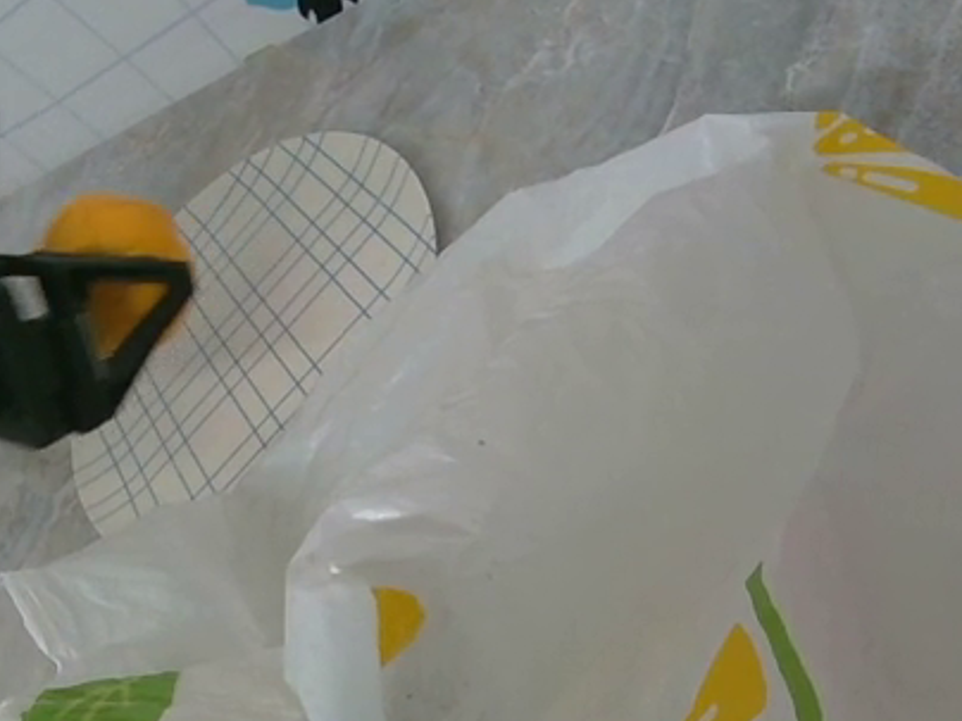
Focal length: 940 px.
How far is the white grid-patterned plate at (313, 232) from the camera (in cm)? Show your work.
Physical size ≈ 25.4 cm
Edge pixels: (79, 490), (384, 146)
Apparent size = √((384 - 79)² + (490 - 146)²) = 460 px
Depth = focal length · physical size / apparent size = 940 · 25.4 / 460 = 51.9 cm
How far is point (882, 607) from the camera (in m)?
0.229
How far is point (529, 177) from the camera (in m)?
0.428
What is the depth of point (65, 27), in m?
0.645
